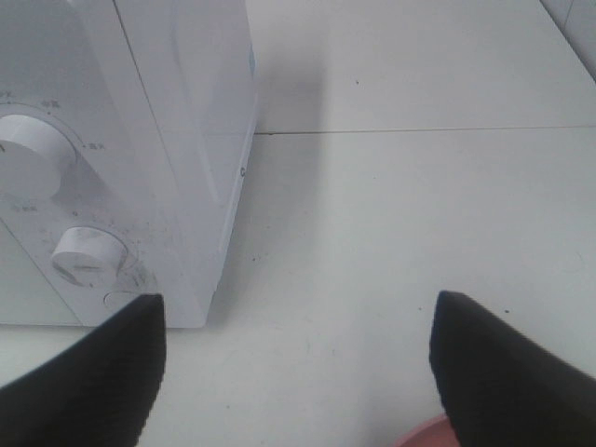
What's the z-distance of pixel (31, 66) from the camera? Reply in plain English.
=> Roughly 7.6 in from the viewpoint.
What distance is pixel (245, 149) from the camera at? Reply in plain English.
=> I'd estimate 18.1 in.
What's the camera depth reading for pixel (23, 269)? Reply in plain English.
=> 11.7 in, roughly.
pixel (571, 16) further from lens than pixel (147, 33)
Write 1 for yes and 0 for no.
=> 1
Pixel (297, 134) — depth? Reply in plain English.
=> Its depth is about 20.3 in.
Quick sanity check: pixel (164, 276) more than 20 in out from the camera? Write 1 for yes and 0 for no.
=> 0
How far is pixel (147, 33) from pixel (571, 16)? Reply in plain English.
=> approx 22.7 in
